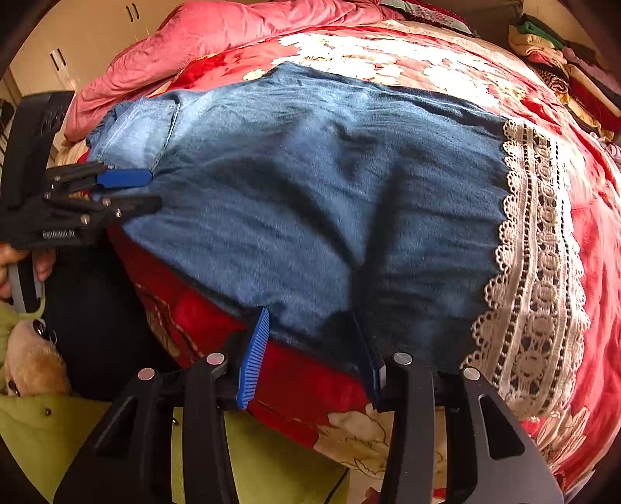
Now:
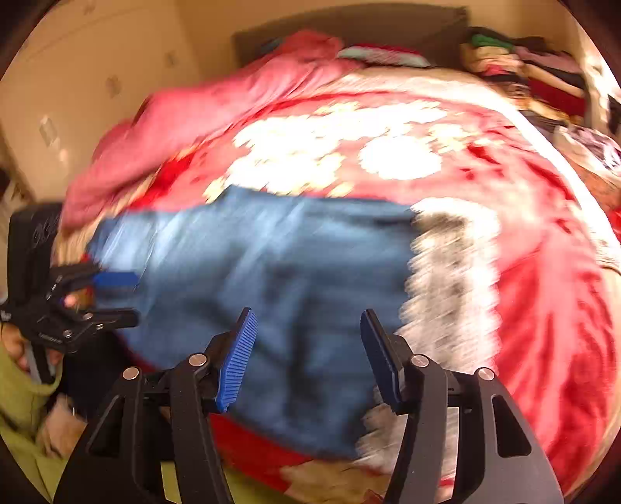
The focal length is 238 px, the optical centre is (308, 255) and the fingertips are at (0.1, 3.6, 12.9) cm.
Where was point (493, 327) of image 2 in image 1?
[576, 249]
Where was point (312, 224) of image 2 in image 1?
[388, 103]
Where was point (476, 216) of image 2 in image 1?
[554, 144]
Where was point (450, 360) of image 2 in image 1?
[552, 266]
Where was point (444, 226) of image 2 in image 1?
[528, 141]
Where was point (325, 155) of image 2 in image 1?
[383, 64]
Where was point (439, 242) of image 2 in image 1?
[526, 153]
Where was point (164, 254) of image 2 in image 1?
[189, 127]
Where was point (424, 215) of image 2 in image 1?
[515, 122]
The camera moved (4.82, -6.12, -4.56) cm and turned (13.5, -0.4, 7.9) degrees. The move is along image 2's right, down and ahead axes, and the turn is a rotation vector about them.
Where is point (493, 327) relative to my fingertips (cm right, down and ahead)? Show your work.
Match in image 1: (576, 249)
Lens distortion: too large to triangulate
Depth ≈ 12.2 cm
Right of the camera ≈ 12.8 cm
Down from the camera ≈ 5.0 cm
From the fingertips = (right, down, depth) - fingertips = (12.8, 5.0, 12.2) - (0.1, 3.6, 12.9) = (12.7, 1.4, -0.7) cm
Is that point where the fingertips would close? no
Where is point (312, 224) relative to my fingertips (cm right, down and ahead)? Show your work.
Match in image 1: (388, 103)
Lens distortion: too large to triangulate
Depth ≈ 22.8 cm
Right of the camera = (x - centre x) * depth / focal length = (312 - 308) * 22.8 / 238 = 0.4 cm
Down from the camera = (y - centre y) * depth / focal length = (224 - 255) * 22.8 / 238 = -3.0 cm
From the fingertips = (right, down, depth) - fingertips = (0.4, -3.0, 22.8) - (0.1, 3.6, 12.9) = (0.3, -6.6, 9.9) cm
Is that point where the fingertips would close? no
